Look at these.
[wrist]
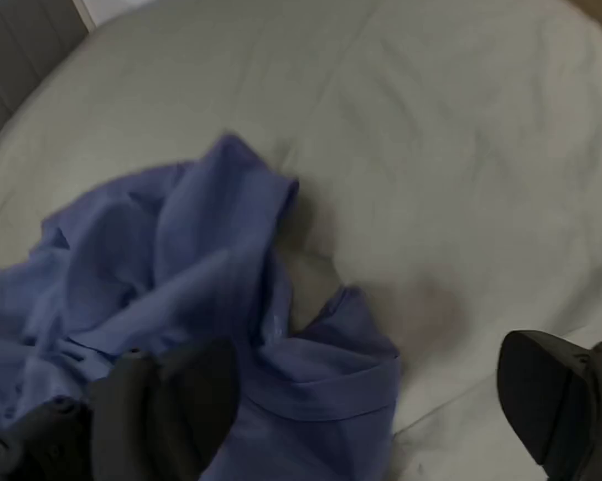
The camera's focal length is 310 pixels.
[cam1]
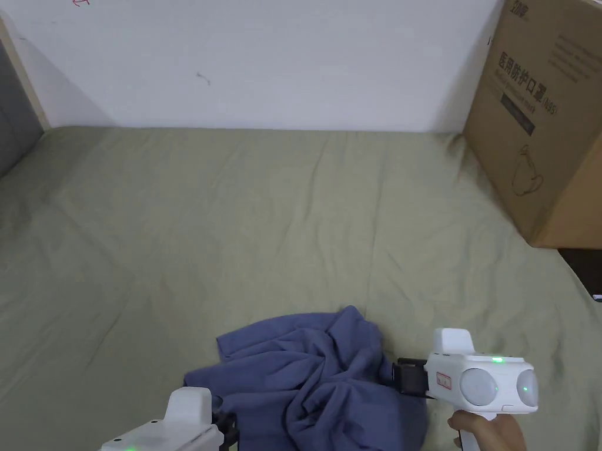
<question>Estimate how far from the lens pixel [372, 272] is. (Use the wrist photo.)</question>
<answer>Pixel [372, 272] appears at a camera distance of 16.9cm.</answer>
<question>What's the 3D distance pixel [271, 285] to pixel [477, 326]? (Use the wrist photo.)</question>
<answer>The straight-line distance between pixel [271, 285] and pixel [477, 326] is 11.2cm.</answer>
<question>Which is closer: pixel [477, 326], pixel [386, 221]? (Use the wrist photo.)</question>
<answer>Of pixel [477, 326] and pixel [386, 221], nearest the camera position is pixel [477, 326].</answer>
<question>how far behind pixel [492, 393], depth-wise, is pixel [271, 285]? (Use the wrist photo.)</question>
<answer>How much farther pixel [271, 285] is than pixel [492, 393] from the camera: 4.9cm.</answer>
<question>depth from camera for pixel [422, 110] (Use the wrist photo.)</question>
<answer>Pixel [422, 110] sits 21.4cm from the camera.</answer>
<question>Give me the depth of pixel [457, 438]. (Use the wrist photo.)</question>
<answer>Along the camera's viewing axis, pixel [457, 438] is 12.1cm out.</answer>
